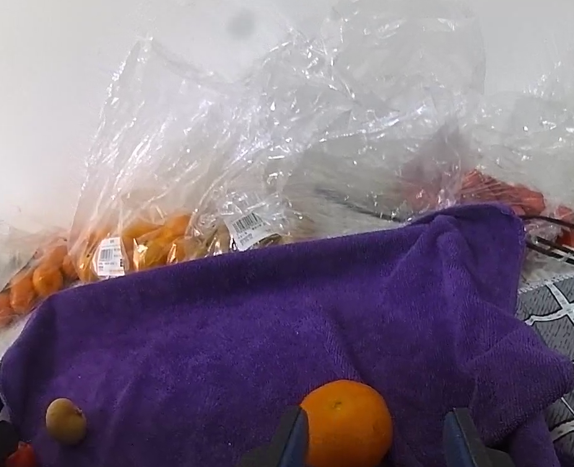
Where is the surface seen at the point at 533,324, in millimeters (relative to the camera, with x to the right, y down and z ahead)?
(137, 46, 177)

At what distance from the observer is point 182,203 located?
36.0cm

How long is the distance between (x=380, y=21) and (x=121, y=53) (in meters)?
0.322

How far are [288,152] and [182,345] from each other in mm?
153

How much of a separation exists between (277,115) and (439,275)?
0.556ft

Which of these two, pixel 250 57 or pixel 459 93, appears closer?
pixel 459 93

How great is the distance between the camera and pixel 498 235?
0.222m

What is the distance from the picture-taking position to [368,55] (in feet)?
0.658

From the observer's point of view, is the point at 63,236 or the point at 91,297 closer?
the point at 91,297

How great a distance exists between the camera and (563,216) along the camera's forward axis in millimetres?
252

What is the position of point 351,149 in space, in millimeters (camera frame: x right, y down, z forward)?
(42, -60, 260)

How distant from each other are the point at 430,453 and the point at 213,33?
0.408 m

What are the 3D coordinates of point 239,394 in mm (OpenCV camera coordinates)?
(-27, 81, 185)

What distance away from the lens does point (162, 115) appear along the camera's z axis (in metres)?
0.342

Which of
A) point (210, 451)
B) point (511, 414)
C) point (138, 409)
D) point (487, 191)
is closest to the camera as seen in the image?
point (511, 414)

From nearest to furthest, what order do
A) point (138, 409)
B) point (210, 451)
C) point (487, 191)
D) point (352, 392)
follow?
point (352, 392), point (210, 451), point (138, 409), point (487, 191)

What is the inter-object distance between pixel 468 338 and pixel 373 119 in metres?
0.156

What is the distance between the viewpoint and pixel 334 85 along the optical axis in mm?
230

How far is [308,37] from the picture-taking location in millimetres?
356

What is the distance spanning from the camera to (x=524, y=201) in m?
0.263

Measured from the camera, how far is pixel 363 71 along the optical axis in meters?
0.211

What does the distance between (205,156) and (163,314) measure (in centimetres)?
15.2

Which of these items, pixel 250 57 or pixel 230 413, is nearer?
pixel 230 413
